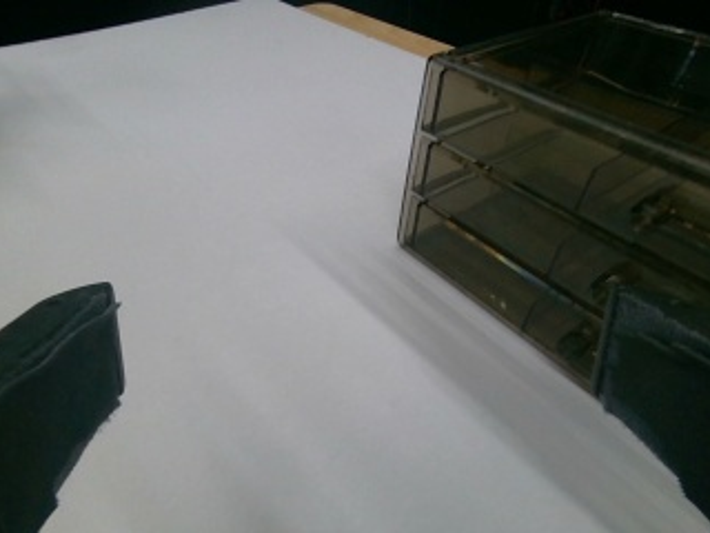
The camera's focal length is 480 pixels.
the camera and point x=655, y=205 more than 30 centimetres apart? No.
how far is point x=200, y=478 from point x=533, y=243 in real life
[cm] 16.0 centimetres.
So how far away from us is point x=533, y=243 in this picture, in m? 0.205 metres.
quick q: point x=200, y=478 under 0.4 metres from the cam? Yes.
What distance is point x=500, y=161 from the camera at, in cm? 20.1 centimetres.
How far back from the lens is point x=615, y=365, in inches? 3.4 inches.
